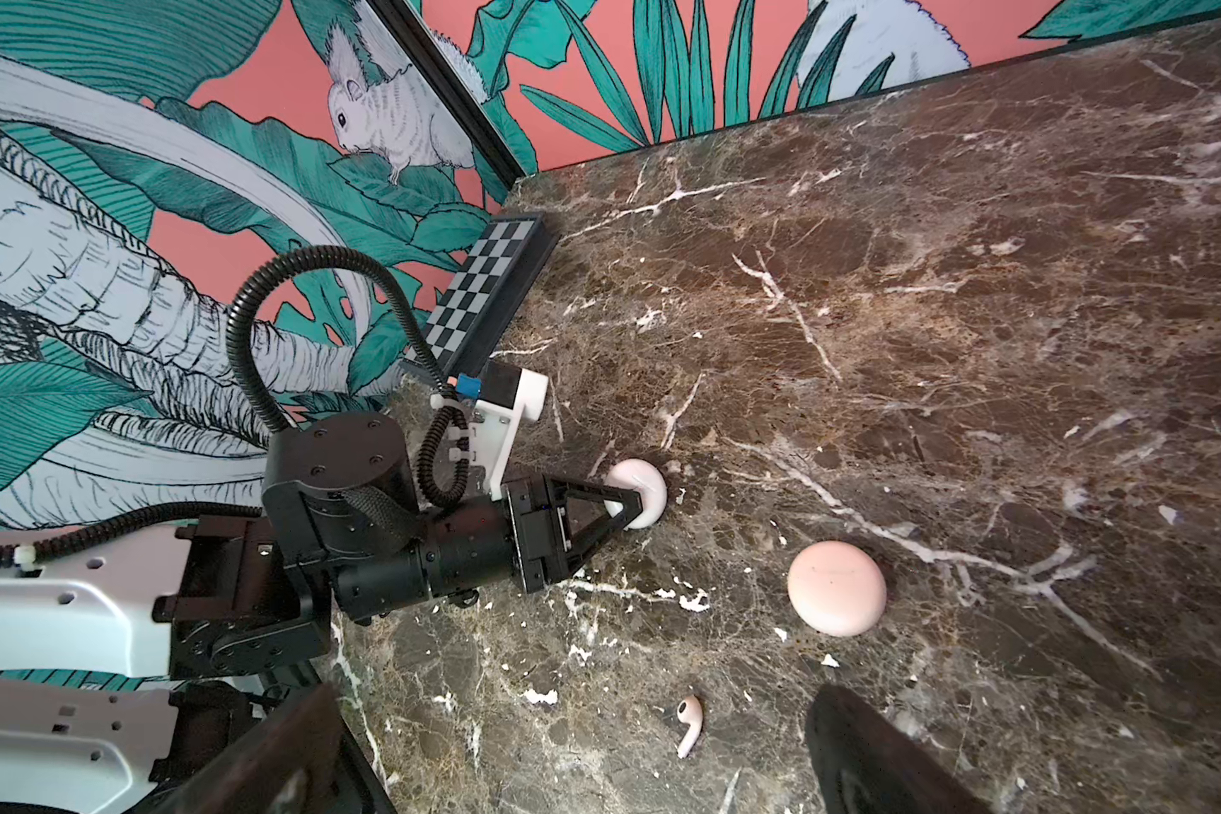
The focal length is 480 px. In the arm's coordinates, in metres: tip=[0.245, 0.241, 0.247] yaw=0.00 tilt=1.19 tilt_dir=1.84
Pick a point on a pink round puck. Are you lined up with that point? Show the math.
Pink round puck: pixel (836, 585)
Going straight down, the gripper lands at: (806, 776)
Error right in the image: about 0.045 m
Error up in the image: about 0.081 m
Image right, in the arm's axes = (cos(yaw), sin(yaw)) = (cos(0.00), sin(0.00)) = (1.000, 0.000)
Image up, in the arm's axes = (-sin(yaw), cos(yaw)) = (0.000, 1.000)
Move = error right * image right + error up * image up = 0.045 * (1.000, 0.000) + 0.081 * (0.000, 1.000) = (0.045, 0.081) m
Goal = tip + move = (0.245, 0.241) + (0.045, 0.081) = (0.290, 0.322) m
Distance to move = sqrt(0.045^2 + 0.081^2) = 0.093 m
Lined up (within 0.02 m)? 0.093 >= 0.02, so no
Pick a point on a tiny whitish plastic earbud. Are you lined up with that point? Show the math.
Tiny whitish plastic earbud: pixel (690, 708)
Going straight down, the gripper lands at: (806, 776)
Error right in the image: about -0.057 m
Error up in the image: about 0.035 m
Image right, in the arm's axes = (cos(yaw), sin(yaw)) = (cos(0.00), sin(0.00)) = (1.000, 0.000)
Image up, in the arm's axes = (-sin(yaw), cos(yaw)) = (0.000, 1.000)
Move = error right * image right + error up * image up = -0.057 * (1.000, 0.000) + 0.035 * (0.000, 1.000) = (-0.057, 0.035) m
Goal = tip + move = (0.245, 0.241) + (-0.057, 0.035) = (0.188, 0.276) m
Distance to move = sqrt((-0.057)^2 + 0.035^2) = 0.067 m
Lined up (within 0.02 m)? 0.067 >= 0.02, so no
